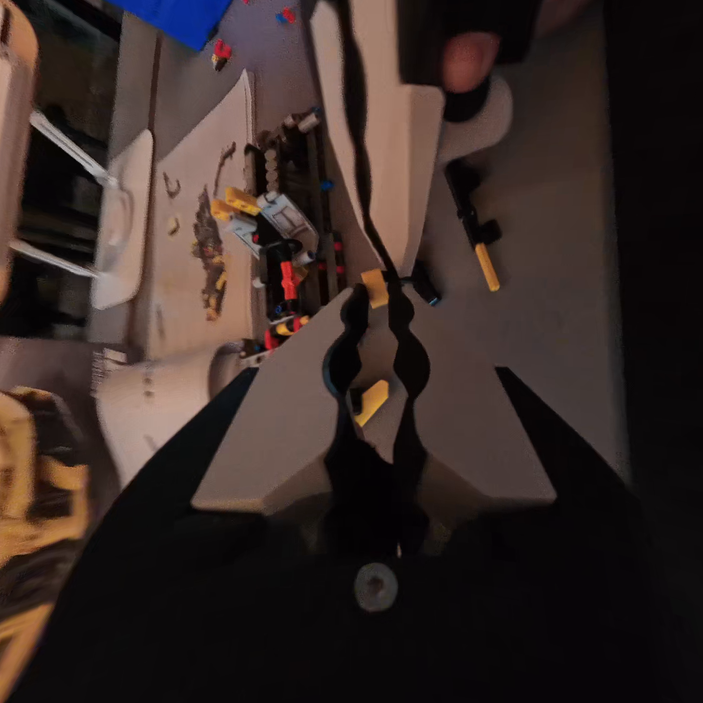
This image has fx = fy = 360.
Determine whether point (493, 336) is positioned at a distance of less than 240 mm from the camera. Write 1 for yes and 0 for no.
1
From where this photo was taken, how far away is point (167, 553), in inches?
2.4 in.
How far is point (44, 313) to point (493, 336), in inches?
96.4 in.
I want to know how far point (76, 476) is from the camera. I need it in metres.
0.383 m.
